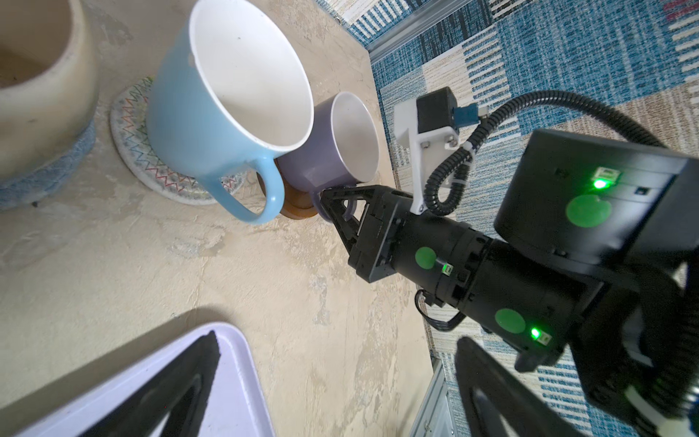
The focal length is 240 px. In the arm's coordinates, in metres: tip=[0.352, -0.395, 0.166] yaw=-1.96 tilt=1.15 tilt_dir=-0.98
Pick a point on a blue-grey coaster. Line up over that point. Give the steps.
Blue-grey coaster: pixel (176, 185)
Going straight down, the gripper lands at: (174, 338)
Error right in the picture ≈ -0.026 m
Error up in the picture ≈ 0.103 m
Picture right, in the arm's axes = (cos(yaw), sin(yaw)) = (cos(-1.96), sin(-1.96)) = (-0.379, -0.925)
Picture up, in the arm's axes = (-sin(yaw), cos(yaw)) = (0.925, -0.379)
Move = error right × picture right + error up × picture up = -0.026 × (-0.379, -0.925) + 0.103 × (0.925, -0.379) = (0.105, -0.015) m
Target = tip + move = (0.352, -0.395) + (0.105, -0.015) = (0.457, -0.410) m
Length of the move = √(0.105² + (-0.015)²) = 0.106 m
Lined up before the move (within 0.02 m)? 0.106 ≥ 0.02, so no
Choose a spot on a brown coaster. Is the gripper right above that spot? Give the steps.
Brown coaster: pixel (297, 208)
Going straight down, the gripper lands at: (174, 338)
Error right in the picture ≈ 0.096 m
Error up in the picture ≈ 0.124 m
Picture right, in the arm's axes = (cos(yaw), sin(yaw)) = (cos(-1.96), sin(-1.96)) = (-0.379, -0.925)
Picture up, in the arm's axes = (-sin(yaw), cos(yaw)) = (0.925, -0.379)
Move = error right × picture right + error up × picture up = 0.096 × (-0.379, -0.925) + 0.124 × (0.925, -0.379) = (0.078, -0.136) m
Target = tip + move = (0.352, -0.395) + (0.078, -0.136) = (0.430, -0.531) m
Length of the move = √(0.078² + (-0.136)²) = 0.157 m
Lined up (within 0.02 m)? 0.157 ≥ 0.02, so no
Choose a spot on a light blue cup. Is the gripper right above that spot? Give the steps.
Light blue cup: pixel (251, 75)
Going straight down, the gripper lands at: (174, 338)
Error right in the picture ≈ -0.018 m, ignoring height (the point only appears right of the landing spot because of the viewpoint)
Error up in the picture ≈ 0.168 m
Picture right, in the arm's axes = (cos(yaw), sin(yaw)) = (cos(-1.96), sin(-1.96)) = (-0.379, -0.925)
Picture up, in the arm's axes = (-sin(yaw), cos(yaw)) = (0.925, -0.379)
Move = error right × picture right + error up × picture up = -0.018 × (-0.379, -0.925) + 0.168 × (0.925, -0.379) = (0.162, -0.047) m
Target = tip + move = (0.352, -0.395) + (0.162, -0.047) = (0.514, -0.442) m
Length of the move = √(0.162² + (-0.047)²) = 0.169 m
Lined up (within 0.02 m)? 0.169 ≥ 0.02, so no
